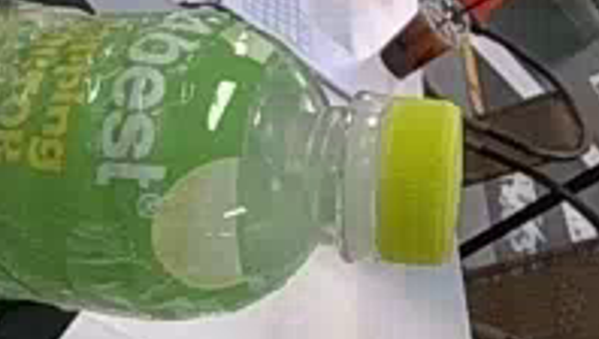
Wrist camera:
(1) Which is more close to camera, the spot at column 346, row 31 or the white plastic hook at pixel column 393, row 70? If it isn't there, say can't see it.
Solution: can't see it
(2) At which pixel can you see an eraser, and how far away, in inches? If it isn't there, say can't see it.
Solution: can't see it
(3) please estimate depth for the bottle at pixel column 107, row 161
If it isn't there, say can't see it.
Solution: 4.6 inches
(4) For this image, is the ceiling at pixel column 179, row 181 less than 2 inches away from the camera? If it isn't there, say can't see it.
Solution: can't see it
